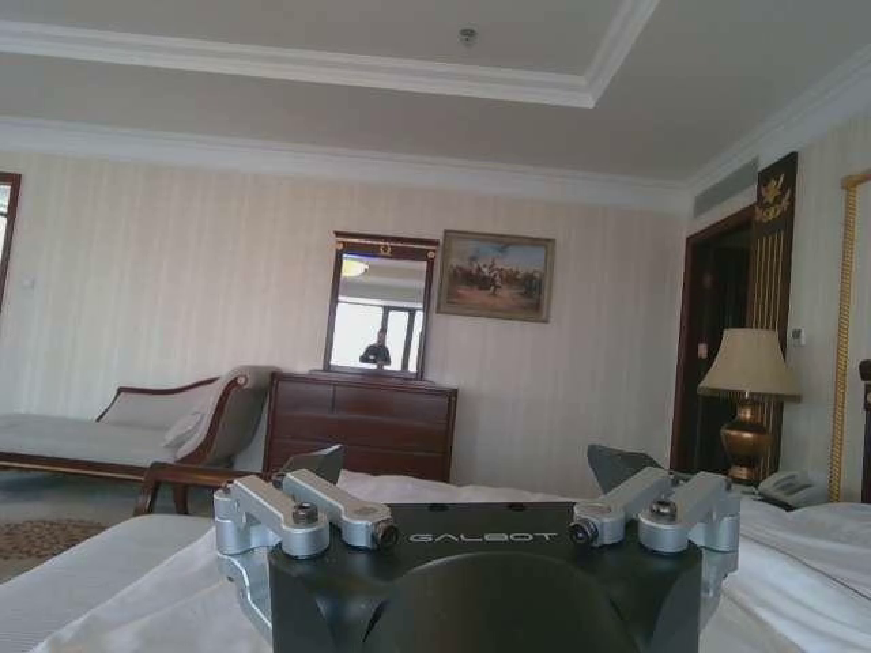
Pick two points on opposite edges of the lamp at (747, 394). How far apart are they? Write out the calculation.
Real size ~ 57.6 cm
Edges: (724, 446), (776, 332)
Apparent size = sqrt((776 - 724)**2 + (446 - 332)**2) = 125 px
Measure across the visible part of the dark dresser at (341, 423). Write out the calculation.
Real size ~ 111.4 cm
Edges: (269, 420), (452, 430)
Apparent size = sqrt((452 - 269)**2 + (430 - 420)**2) = 183 px
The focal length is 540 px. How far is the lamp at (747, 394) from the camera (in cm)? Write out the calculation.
Distance = focal length * real size / apparent size = 540 * 57.6 / 125 = 248.8 cm
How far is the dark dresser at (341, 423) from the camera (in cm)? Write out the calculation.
Distance = focal length * real size / apparent size = 540 * 111.4 / 183 = 328.7 cm
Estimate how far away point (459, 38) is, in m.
2.584
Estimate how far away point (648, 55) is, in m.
2.401
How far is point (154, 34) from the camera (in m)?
2.771
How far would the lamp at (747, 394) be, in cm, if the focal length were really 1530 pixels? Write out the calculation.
Distance = focal length * real size / apparent size = 1530 * 57.6 / 125 = 705.0 cm
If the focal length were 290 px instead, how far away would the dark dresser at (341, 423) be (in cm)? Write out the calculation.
Distance = focal length * real size / apparent size = 290 * 111.4 / 183 = 176.5 cm
